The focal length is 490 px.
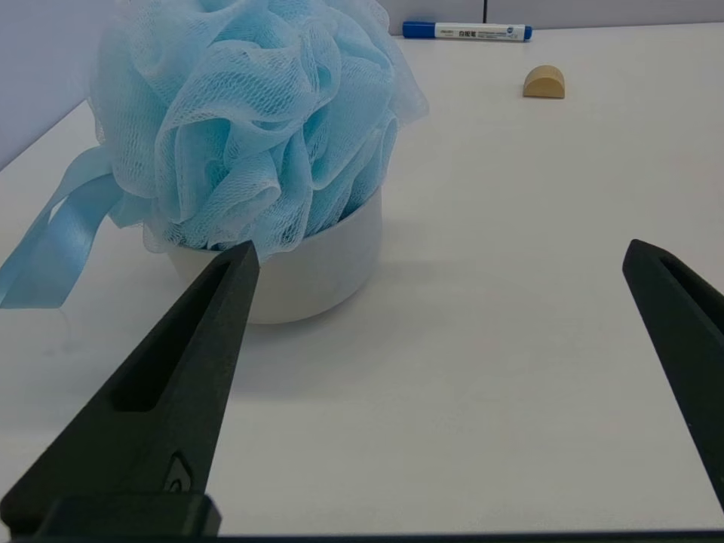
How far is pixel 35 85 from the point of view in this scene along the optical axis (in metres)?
0.455

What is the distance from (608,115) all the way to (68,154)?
45.7 centimetres

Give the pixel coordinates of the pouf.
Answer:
(244, 121)

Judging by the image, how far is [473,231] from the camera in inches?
11.97

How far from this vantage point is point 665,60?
45.1 cm

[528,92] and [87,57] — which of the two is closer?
[528,92]

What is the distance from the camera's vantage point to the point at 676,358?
0.304 feet

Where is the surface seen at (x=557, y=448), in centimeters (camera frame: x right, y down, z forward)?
(8.4, 7.6, 20.2)

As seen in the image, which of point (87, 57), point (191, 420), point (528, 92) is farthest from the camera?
point (87, 57)

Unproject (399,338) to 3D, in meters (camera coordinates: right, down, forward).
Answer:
(0.020, 0.035, 0.253)

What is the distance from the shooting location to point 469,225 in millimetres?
309

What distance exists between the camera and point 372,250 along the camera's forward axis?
0.862ft

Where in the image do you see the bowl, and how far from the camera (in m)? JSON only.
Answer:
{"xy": [313, 271], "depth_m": 0.230}

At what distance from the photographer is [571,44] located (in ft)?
1.632

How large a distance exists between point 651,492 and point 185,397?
190mm

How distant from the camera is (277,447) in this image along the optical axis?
0.221 m

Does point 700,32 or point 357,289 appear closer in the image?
point 357,289

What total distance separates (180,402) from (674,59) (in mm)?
552

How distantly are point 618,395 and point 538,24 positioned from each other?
480 mm
